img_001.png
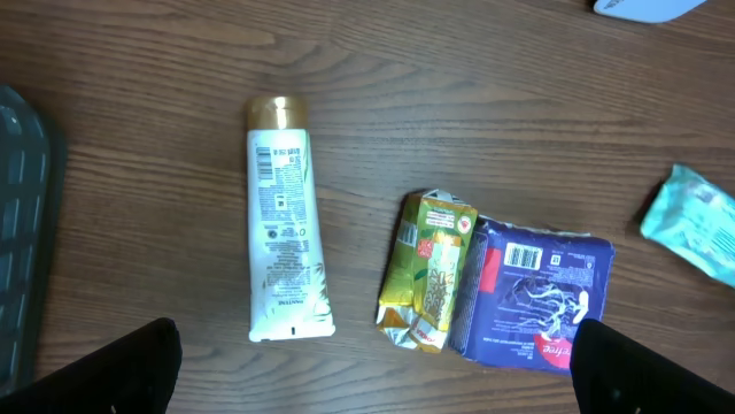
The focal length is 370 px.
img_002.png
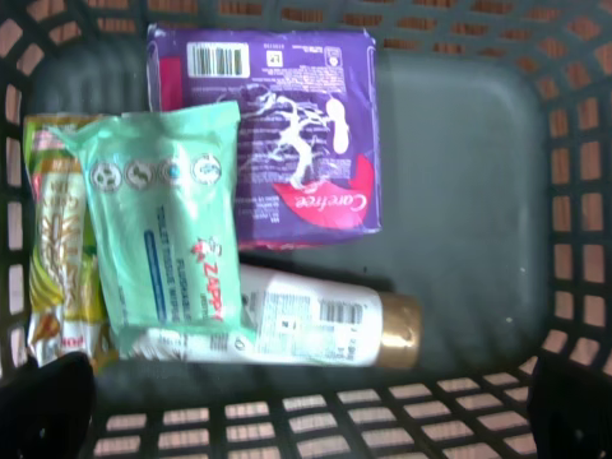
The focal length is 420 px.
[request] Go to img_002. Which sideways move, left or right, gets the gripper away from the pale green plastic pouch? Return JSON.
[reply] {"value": "right"}
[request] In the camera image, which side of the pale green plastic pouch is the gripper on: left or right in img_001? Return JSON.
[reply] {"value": "left"}
